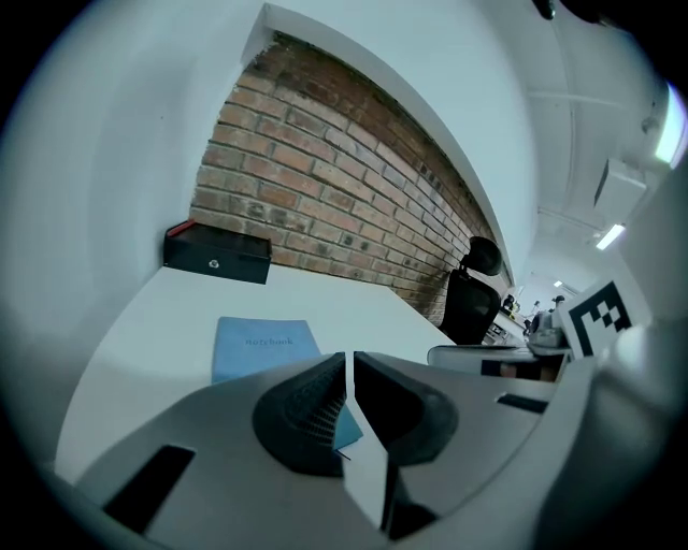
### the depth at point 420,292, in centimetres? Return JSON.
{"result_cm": 97.2}

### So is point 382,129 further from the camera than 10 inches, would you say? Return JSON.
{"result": true}

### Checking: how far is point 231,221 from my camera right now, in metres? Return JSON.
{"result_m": 0.390}

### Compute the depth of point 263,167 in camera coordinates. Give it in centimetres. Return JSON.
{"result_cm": 37.0}

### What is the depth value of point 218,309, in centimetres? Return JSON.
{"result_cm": 23.5}

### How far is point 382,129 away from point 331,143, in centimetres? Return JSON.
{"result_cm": 20.5}

